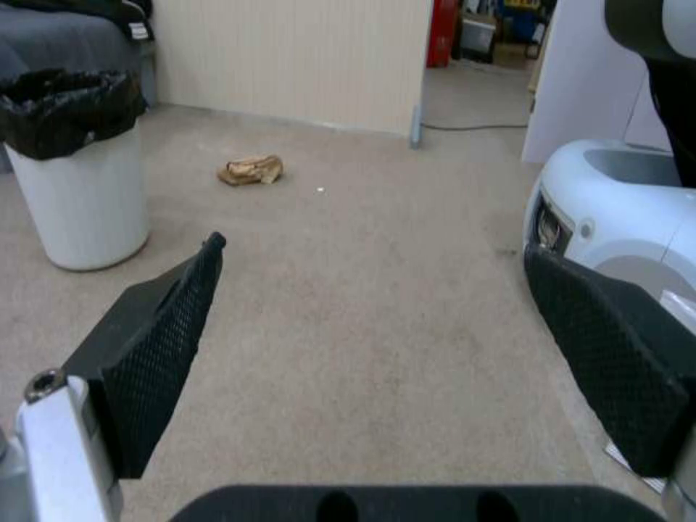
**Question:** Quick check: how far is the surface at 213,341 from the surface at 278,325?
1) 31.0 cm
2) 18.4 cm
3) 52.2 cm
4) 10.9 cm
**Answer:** 4

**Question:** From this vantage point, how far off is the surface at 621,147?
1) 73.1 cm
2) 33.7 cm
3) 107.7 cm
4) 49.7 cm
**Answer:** 1

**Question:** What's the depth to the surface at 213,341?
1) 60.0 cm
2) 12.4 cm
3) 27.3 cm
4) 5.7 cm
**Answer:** 1

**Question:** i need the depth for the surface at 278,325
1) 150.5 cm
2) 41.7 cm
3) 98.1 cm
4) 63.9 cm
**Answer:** 4

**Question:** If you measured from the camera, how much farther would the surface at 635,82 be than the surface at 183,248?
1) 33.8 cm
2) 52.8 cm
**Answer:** 2

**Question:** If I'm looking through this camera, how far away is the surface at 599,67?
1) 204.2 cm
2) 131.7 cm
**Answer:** 2

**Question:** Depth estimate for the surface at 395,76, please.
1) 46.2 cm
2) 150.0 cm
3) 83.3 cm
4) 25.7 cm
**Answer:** 2

